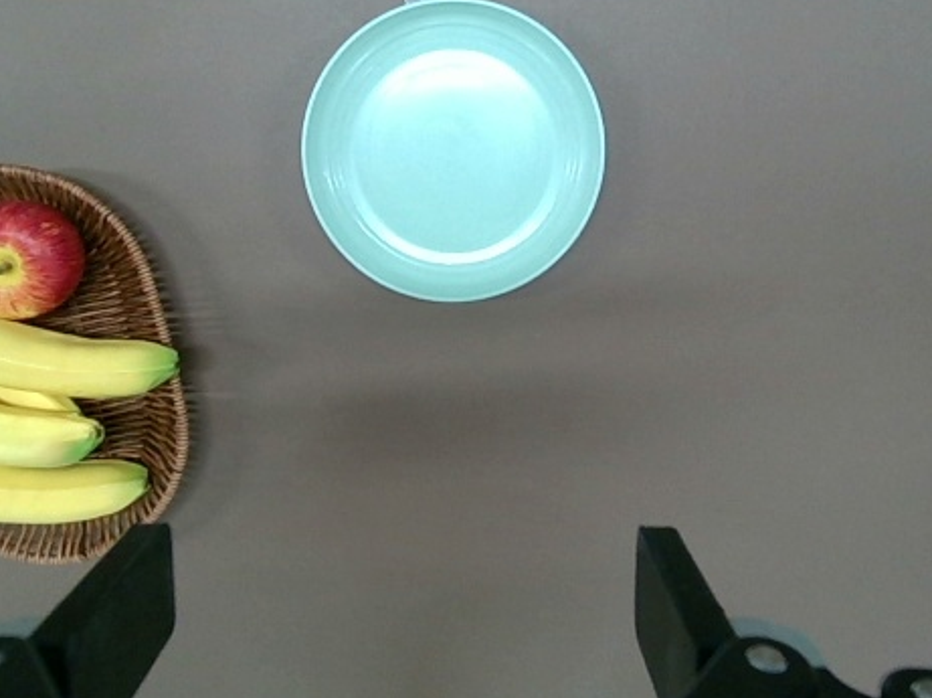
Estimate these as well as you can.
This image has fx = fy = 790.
<question>Would telling the robot to swing its gripper leftward in the camera frame send it toward it or away from it, with respect to the red apple?</question>
<answer>Toward it.</answer>
<question>If the goal is to get the red apple farther from the photo's vertical midline, should I tap its right or left side?</question>
<answer>Right.</answer>
